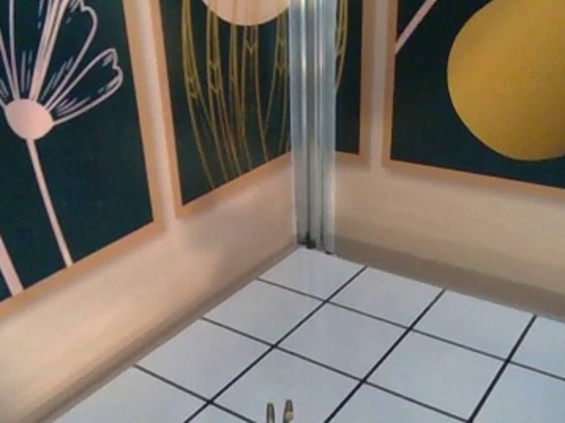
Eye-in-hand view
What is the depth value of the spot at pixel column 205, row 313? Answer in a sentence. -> The camera sees the spot at pixel column 205, row 313 at a depth of 67.7 cm.
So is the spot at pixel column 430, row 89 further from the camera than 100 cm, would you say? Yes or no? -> No
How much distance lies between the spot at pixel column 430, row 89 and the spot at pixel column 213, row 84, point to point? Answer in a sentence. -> The Euclidean distance from the spot at pixel column 430, row 89 to the spot at pixel column 213, row 84 measures 24.7 cm.
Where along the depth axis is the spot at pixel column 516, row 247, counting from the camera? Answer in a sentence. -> The z-distance from the camera to the spot at pixel column 516, row 247 is 73.6 cm.
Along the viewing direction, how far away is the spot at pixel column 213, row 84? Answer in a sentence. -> The z-distance from the camera to the spot at pixel column 213, row 84 is 67.1 cm.
